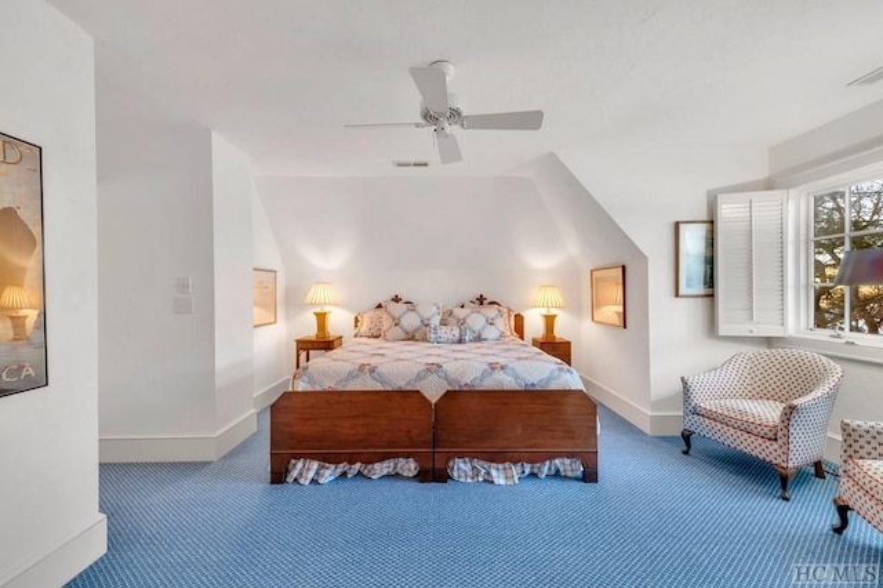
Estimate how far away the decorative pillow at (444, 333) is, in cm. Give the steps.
Endpoints: (427, 333), (461, 334)
True size ≈ 34.0 cm
Apparent size = √((461 - 427)² + (334 - 333)²) = 34 px
Focal length ≈ 400 px
Distance = focal length · true size / apparent size = 400 · 34.0 / 34 = 400.0 cm
